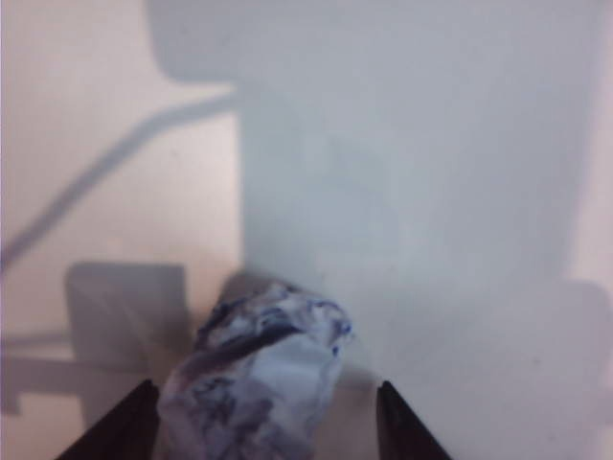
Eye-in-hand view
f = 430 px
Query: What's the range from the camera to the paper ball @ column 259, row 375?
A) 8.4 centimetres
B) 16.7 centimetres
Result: A) 8.4 centimetres
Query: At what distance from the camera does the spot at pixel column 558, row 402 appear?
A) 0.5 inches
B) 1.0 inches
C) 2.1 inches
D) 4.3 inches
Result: D) 4.3 inches
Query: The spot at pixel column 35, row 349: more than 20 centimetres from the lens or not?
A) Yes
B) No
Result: B) No
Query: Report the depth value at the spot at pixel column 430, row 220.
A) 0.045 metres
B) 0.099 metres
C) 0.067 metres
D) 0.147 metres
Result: B) 0.099 metres
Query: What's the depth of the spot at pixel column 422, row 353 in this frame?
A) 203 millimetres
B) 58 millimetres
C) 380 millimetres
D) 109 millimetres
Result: D) 109 millimetres
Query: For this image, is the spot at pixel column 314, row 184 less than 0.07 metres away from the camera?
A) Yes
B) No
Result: B) No
